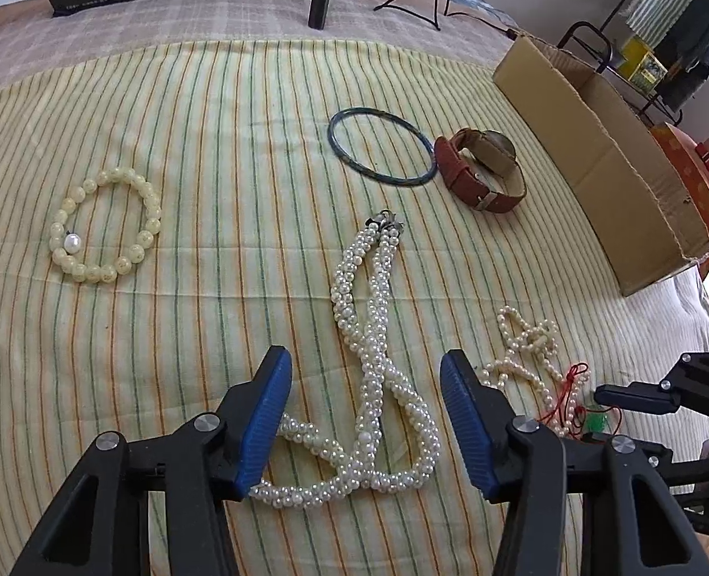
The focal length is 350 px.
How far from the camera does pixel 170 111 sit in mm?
161

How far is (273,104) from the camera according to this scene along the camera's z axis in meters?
0.18

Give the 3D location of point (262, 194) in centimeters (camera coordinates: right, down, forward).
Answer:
(-4.3, -4.3, 15.6)

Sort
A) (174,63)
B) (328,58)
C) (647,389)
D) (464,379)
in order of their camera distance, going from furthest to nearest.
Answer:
1. (328,58)
2. (174,63)
3. (647,389)
4. (464,379)

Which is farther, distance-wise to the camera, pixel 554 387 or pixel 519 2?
pixel 519 2

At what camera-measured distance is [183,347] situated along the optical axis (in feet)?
0.39

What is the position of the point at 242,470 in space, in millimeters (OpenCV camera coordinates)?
(-26, 43, 71)

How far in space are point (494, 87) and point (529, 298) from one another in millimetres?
229

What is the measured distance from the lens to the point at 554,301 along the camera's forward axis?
185mm

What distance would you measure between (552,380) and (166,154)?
0.23 meters

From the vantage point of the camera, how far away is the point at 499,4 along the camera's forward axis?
4.194 ft

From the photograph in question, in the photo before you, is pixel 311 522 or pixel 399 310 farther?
pixel 399 310

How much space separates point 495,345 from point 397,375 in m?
0.06

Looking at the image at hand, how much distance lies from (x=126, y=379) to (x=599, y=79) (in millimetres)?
514

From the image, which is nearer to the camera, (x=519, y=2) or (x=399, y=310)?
(x=399, y=310)

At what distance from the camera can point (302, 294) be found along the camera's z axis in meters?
0.14

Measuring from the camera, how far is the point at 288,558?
9.9 cm

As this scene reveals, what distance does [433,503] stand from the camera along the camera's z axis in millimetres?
122

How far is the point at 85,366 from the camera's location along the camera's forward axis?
103mm

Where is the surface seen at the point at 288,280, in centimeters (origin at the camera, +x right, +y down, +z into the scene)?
(-2.7, -0.3, 14.3)

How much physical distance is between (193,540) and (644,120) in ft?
10.67

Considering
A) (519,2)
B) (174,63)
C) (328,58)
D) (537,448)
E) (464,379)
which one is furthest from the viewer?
(519,2)

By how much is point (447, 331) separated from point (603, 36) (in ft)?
6.45
